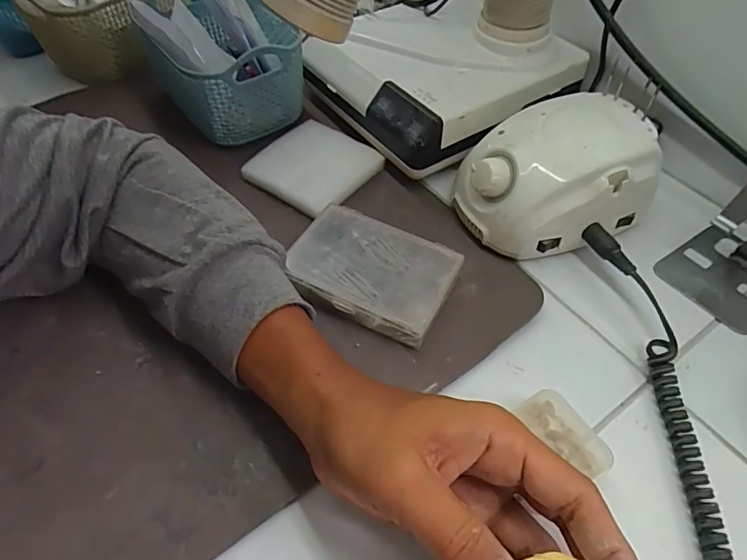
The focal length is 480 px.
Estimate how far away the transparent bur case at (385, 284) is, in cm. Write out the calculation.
Edges: (295, 241), (442, 305)
True size ~ 12.0 cm
Apparent size = sqrt((442 - 295)**2 + (305 - 241)**2) = 160 px
Distance = focal length * true size / apparent size = 480 * 12.0 / 160 = 36.0 cm
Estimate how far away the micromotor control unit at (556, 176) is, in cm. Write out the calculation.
Edges: (455, 178), (659, 178)
True size ~ 16.3 cm
Apparent size = 659 - 455 = 204 px
Distance = focal length * true size / apparent size = 480 * 16.3 / 204 = 38.4 cm
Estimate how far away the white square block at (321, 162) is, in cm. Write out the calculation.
Edges: (241, 172), (384, 158)
True size ~ 13.1 cm
Apparent size = sqrt((384 - 241)**2 + (172 - 158)**2) = 144 px
Distance = focal length * true size / apparent size = 480 * 13.1 / 144 = 43.7 cm
